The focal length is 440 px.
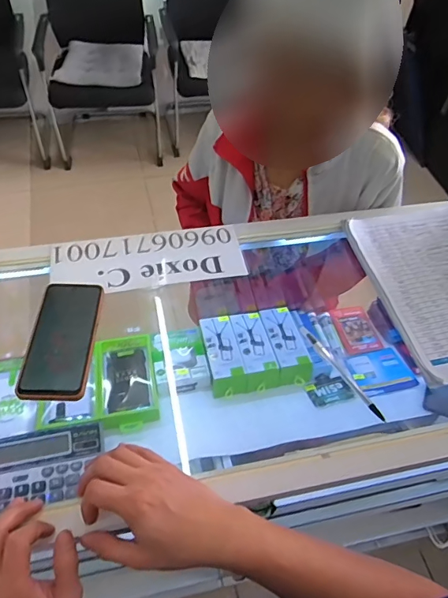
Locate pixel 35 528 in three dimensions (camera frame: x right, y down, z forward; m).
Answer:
(-0.175, 0.212, 0.409)

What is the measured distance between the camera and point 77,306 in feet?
1.900

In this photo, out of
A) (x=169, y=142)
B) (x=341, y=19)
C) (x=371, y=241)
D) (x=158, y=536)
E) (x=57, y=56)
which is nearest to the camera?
(x=158, y=536)

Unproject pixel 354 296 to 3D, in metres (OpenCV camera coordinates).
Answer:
(0.287, -0.006, 0.973)

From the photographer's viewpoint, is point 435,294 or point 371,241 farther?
point 371,241

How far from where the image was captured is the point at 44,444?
700 millimetres

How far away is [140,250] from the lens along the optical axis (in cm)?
66.0

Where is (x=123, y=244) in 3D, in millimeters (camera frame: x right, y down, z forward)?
(-150, -81, 662)

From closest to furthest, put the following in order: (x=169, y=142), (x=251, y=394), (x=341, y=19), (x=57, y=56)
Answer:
(x=341, y=19) → (x=251, y=394) → (x=57, y=56) → (x=169, y=142)

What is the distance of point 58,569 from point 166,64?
261.7 centimetres

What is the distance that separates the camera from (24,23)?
221.2 centimetres

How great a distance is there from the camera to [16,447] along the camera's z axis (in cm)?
69.7

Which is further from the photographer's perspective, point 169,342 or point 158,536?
point 169,342

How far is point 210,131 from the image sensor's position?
2.593ft

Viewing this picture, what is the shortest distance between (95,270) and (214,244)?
0.589 ft

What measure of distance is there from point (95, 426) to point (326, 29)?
665mm

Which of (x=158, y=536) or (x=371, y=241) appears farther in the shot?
(x=371, y=241)

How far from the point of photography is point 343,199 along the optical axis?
0.748 m

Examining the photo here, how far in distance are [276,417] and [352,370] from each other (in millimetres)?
187

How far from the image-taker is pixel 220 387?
0.795 m

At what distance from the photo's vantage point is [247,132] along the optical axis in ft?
2.576

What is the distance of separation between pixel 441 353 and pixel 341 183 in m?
0.319

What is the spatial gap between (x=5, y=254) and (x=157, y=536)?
452 mm
